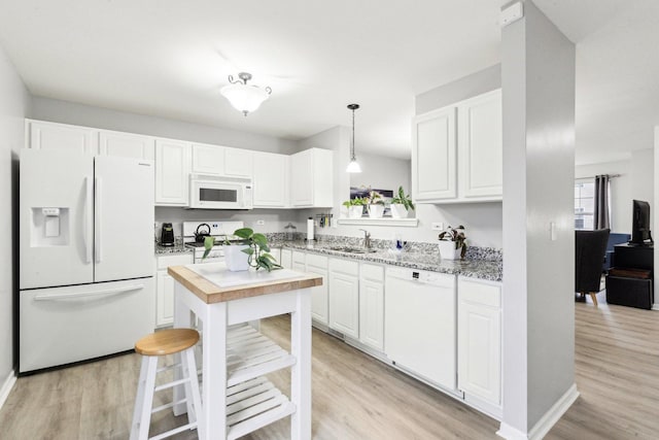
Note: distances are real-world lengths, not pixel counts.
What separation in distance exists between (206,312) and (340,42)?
77.5 inches

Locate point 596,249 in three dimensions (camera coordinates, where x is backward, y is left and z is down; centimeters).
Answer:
(-432, -358, 40)

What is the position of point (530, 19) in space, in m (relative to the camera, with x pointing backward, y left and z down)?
(-1.83, -1.14, -1.14)

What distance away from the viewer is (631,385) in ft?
7.89

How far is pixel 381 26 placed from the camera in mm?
2086

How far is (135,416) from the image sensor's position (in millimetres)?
1604

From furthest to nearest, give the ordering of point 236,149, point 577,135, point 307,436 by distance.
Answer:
1. point 577,135
2. point 236,149
3. point 307,436

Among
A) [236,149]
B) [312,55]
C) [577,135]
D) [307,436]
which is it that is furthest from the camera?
[577,135]

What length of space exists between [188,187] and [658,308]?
20.4 ft

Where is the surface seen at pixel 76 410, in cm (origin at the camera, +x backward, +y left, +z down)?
(-209, 163, 123)

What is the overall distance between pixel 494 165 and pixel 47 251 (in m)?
3.48

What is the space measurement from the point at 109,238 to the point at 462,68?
332 cm

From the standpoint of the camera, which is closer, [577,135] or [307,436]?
[307,436]

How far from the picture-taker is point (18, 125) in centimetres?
270

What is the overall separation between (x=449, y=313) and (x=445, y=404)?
0.60 metres

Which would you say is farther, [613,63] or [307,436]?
[613,63]

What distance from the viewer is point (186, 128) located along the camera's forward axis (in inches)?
162

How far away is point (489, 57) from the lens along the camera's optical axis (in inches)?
96.0

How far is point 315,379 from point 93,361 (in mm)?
1977

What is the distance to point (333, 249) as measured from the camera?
3.48 m

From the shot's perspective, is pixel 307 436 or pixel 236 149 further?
pixel 236 149

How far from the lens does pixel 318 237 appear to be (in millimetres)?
4539

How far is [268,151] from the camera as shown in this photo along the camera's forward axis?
477 cm
